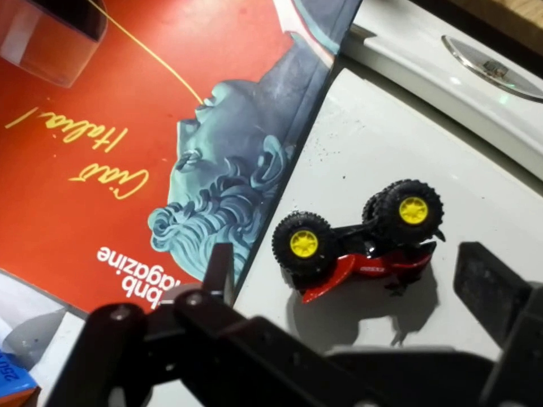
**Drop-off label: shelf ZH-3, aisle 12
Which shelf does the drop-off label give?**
Shelf ZH-3

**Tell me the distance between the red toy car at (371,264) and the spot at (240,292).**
approx. 8.1 cm

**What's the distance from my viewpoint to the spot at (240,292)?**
approx. 24.4 cm

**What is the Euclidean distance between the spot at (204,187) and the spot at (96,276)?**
approx. 8.2 cm

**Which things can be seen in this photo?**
A toy vehicle, a magazine, a black gripper and a white surface with a drawer-like front and metal handle are in view.

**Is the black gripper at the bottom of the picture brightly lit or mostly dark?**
Mostly dark

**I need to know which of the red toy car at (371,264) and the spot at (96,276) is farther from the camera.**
the spot at (96,276)

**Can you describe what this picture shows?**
A robot's black gripper is poised near an overturned toy vehicle on a white surface, next to a magazine with a red cover.

